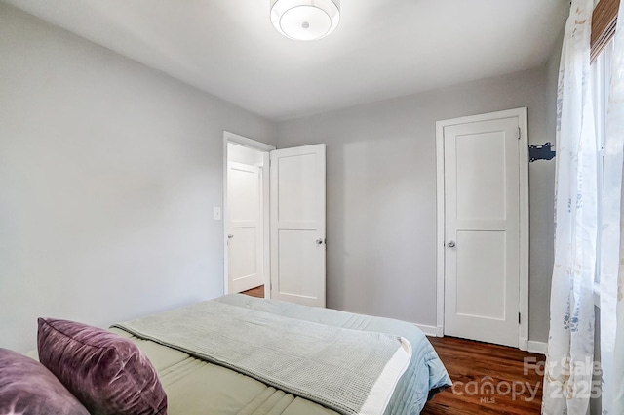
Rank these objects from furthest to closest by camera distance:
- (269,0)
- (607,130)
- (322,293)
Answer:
(322,293) → (269,0) → (607,130)

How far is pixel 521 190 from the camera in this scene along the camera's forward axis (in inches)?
97.8

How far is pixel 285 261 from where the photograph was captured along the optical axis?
359 cm

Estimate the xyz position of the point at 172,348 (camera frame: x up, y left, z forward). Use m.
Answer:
(-0.70, 0.70, 1.37)

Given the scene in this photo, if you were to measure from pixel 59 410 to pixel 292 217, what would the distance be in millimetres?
2970

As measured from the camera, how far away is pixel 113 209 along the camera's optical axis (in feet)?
6.83

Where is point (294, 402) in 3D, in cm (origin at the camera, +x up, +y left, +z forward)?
(-69, 6, 97)

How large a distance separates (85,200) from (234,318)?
1360 mm

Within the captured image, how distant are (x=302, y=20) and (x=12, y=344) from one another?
2.54 m

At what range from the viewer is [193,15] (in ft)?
5.70

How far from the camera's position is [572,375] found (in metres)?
1.37

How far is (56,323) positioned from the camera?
0.93 meters

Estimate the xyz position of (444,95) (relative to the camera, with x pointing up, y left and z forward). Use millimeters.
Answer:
(1151, -1357, 2814)

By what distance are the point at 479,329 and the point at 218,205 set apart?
2897mm

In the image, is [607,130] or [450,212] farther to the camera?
[450,212]

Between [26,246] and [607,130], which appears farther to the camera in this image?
[26,246]

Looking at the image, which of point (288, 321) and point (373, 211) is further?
point (373, 211)

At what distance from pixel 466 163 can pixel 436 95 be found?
780mm

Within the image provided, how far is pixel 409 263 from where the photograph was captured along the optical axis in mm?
2947

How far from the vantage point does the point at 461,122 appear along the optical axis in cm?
273

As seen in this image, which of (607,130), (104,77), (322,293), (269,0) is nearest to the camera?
(607,130)

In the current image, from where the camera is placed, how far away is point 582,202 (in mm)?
1376

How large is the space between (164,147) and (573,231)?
293cm
